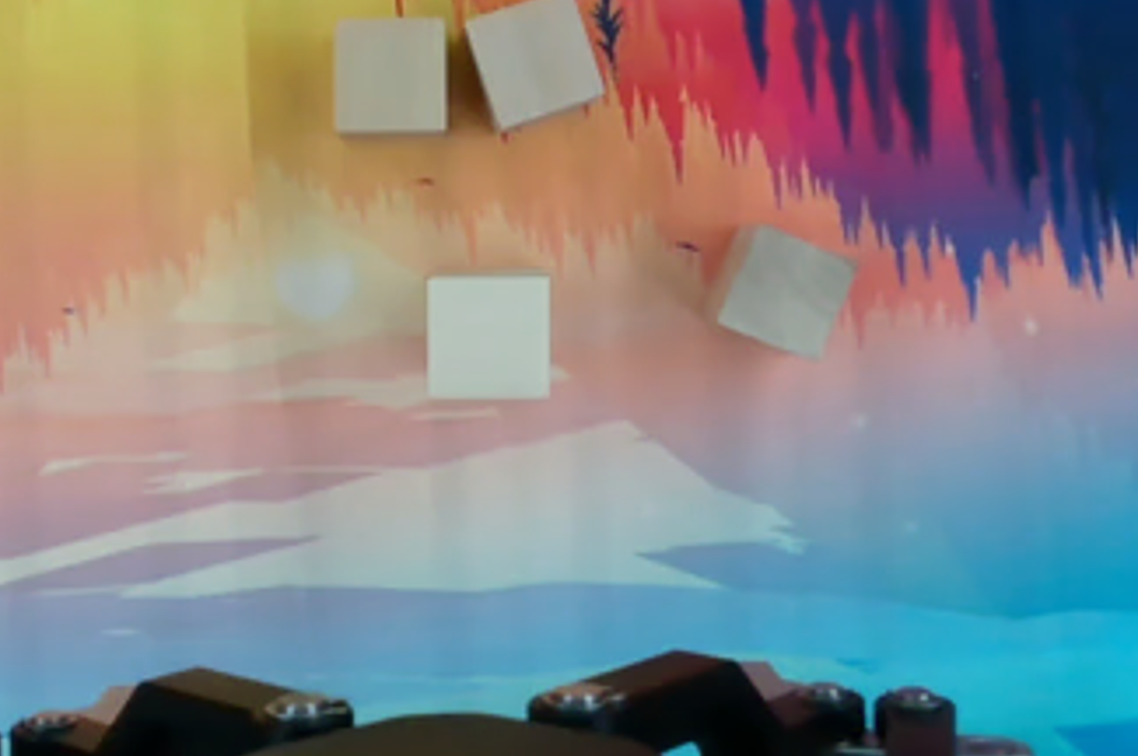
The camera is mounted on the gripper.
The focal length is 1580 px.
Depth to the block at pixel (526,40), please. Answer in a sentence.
The distance from the camera to the block at pixel (526,40) comes out to 0.418 m.
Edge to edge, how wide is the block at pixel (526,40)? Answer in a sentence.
The estimated width of the block at pixel (526,40) is 0.031 m.
